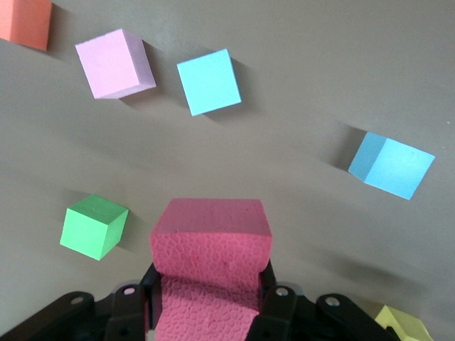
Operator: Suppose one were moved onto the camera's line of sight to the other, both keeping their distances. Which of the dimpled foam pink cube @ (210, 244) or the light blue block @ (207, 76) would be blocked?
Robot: the light blue block
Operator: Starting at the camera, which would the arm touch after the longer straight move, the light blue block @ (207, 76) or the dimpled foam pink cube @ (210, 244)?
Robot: the light blue block
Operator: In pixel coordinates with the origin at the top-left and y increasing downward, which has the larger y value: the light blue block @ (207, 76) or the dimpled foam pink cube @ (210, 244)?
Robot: the dimpled foam pink cube
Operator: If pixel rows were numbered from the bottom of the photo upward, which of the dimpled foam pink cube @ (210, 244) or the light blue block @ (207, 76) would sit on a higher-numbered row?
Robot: the light blue block
